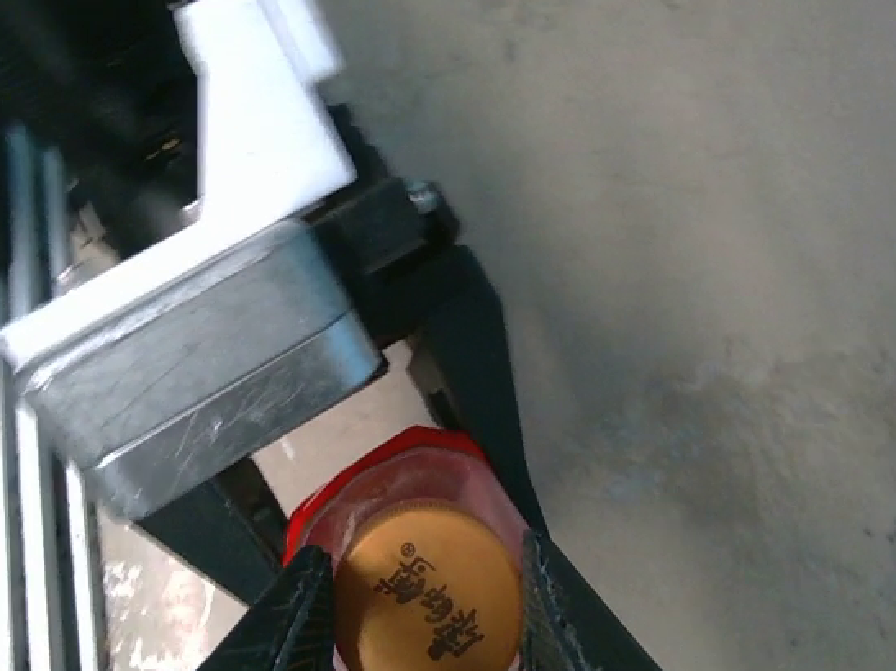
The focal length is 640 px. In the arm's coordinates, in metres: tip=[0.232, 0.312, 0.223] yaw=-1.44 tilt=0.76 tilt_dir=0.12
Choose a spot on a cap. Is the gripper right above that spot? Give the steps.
Cap: pixel (426, 581)
Spot straight below the gripper: (427, 576)
Error right in the picture ≈ 0.000 m
Error up in the picture ≈ 0.000 m
Picture right, in the arm's axes = (cos(yaw), sin(yaw)) = (cos(-1.44), sin(-1.44)) = (0.130, -0.991)
Picture up, in the arm's axes = (-sin(yaw), cos(yaw)) = (0.991, 0.130)
Move = error right × picture right + error up × picture up = 0.000 × (0.130, -0.991) + 0.000 × (0.991, 0.130) = (0.000, 0.000) m
New position = tip + move = (0.232, 0.312) + (0.000, 0.000) = (0.232, 0.312) m
Length of the move = √(0.000² + 0.000²) = 0.000 m
Lined up (within 0.02 m)? 0.000 < 0.02, so yes
